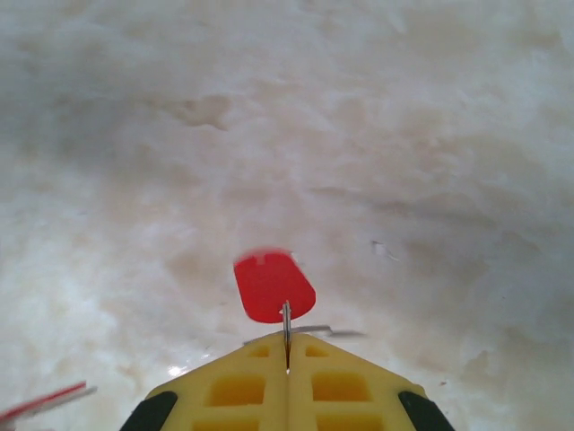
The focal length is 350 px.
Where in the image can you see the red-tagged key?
(273, 286)

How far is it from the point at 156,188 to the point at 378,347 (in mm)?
187

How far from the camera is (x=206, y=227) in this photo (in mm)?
242

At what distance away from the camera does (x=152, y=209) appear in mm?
258

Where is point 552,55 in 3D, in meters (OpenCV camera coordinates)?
(0.151, -0.093, 0.198)

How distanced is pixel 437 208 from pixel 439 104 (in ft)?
0.211

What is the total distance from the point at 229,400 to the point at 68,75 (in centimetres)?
34.5

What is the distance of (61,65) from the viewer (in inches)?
12.54

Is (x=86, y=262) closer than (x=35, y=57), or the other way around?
(x=86, y=262)

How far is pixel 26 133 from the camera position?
0.314m

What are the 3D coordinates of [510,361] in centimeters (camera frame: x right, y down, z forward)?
(11.3, 7.2, 17.6)

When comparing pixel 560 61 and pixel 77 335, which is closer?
pixel 560 61

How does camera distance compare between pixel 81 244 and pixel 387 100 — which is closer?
pixel 387 100

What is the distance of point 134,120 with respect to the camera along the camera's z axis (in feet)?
0.916

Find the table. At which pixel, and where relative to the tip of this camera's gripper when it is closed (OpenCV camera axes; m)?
(422, 136), offset (0.081, -0.085, 0.118)

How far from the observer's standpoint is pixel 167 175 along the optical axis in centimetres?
26.0

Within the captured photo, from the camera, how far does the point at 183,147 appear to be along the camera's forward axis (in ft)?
0.855

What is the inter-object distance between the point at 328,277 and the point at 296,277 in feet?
0.068

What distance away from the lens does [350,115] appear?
0.227m
